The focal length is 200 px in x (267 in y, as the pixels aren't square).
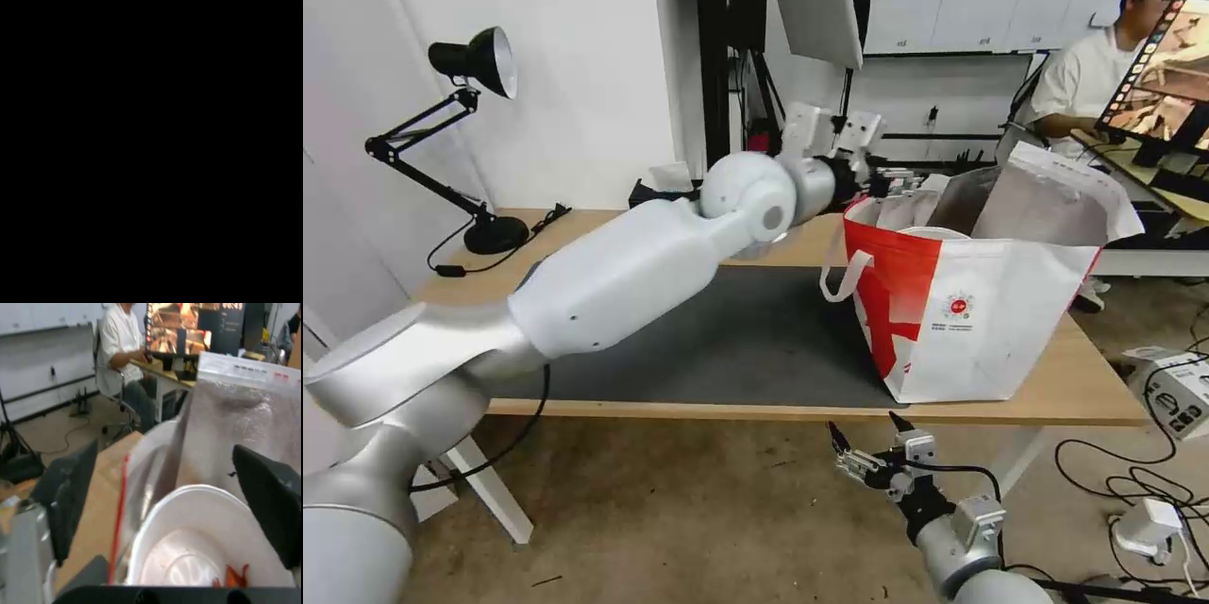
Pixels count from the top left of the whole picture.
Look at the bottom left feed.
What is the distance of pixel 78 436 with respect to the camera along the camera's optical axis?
249.4 cm

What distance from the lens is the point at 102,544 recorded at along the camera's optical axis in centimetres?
48.6

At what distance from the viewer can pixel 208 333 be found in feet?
4.230

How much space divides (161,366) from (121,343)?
1.771 feet

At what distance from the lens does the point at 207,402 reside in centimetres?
36.3

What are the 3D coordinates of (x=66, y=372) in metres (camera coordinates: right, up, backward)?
(-1.198, 0.867, -2.876)

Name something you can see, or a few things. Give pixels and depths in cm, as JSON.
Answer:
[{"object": "white round bowl", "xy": [195, 546], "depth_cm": 34.3}]

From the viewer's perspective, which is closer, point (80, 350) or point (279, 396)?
point (279, 396)

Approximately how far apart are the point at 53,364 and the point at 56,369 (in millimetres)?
66

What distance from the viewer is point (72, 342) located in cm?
280.0

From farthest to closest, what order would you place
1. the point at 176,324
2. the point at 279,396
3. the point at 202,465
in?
the point at 176,324 → the point at 202,465 → the point at 279,396

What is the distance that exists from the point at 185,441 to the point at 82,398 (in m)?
2.961

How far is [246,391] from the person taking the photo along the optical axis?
0.344 meters

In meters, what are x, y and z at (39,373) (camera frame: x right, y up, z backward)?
(-1.442, 0.780, -2.602)

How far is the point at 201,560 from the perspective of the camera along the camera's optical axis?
337 millimetres

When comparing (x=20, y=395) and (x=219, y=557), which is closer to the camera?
(x=219, y=557)

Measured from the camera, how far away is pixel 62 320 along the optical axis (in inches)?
96.72

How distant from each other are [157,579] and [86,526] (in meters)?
0.274
